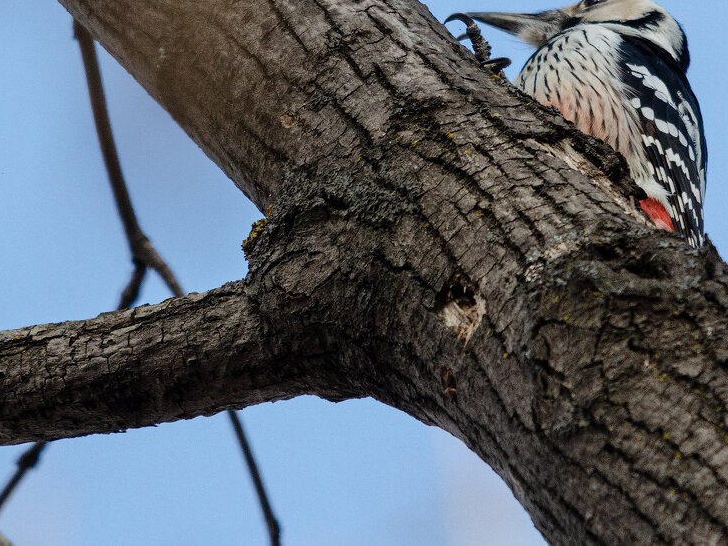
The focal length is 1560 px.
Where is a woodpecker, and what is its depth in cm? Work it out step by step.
Pixel: (620, 92)
Edge pixels: (548, 10), (702, 239)
Span in the image = sqrt((702 - 548)^2 + (239 - 10)^2) = 276 px
Real span ≈ 14.0 cm
Depth = focal length * real span / span in the image = 1560 * 14.0 / 276 = 79.1 cm
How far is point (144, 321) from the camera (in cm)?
47.0
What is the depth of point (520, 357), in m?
0.432
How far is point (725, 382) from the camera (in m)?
0.415
